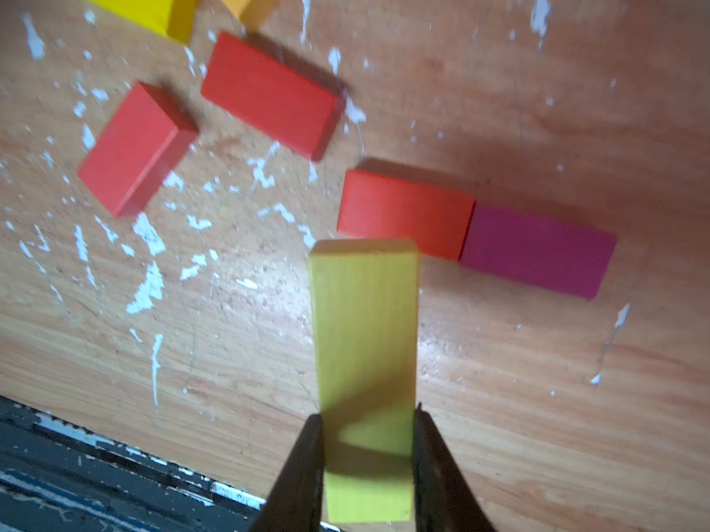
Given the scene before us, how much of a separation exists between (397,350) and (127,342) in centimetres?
20.0

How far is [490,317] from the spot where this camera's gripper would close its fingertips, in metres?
0.089

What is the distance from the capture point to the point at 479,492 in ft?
0.570

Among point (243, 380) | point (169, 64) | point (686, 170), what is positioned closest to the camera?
point (686, 170)

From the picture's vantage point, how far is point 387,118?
0.141 metres

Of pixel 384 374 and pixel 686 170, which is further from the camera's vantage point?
pixel 686 170

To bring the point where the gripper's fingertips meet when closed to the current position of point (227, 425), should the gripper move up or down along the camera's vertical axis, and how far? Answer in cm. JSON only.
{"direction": "down", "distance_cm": 4.7}

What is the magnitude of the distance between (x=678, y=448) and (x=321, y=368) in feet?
0.643

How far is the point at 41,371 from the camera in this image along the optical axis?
0.219 metres

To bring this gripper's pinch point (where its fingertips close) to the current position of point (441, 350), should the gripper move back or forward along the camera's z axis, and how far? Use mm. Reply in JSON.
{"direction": "forward", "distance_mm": 64}

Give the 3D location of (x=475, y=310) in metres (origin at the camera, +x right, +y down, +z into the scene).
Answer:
(0.063, 0.021, 0.152)

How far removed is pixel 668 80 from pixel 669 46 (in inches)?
0.47

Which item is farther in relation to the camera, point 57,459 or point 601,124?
point 57,459

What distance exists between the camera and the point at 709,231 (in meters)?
0.124

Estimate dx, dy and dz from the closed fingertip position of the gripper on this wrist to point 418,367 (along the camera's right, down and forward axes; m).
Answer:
(0.030, 0.004, 0.069)

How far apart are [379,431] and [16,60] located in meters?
0.258

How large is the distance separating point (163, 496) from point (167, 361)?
105 mm

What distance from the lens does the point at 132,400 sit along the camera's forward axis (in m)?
0.210

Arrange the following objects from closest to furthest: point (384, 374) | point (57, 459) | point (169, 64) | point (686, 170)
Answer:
point (384, 374), point (686, 170), point (169, 64), point (57, 459)

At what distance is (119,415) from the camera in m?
0.214

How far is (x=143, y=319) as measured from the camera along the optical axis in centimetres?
19.4

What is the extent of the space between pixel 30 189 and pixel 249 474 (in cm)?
21.3

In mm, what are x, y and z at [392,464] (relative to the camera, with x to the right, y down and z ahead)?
(12, 55, 89)

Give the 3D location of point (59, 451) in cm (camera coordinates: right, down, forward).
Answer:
(-21.9, 12.9, 23.7)

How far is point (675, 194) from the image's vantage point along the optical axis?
0.406ft

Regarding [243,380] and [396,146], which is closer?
[396,146]

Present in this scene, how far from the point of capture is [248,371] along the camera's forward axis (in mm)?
187
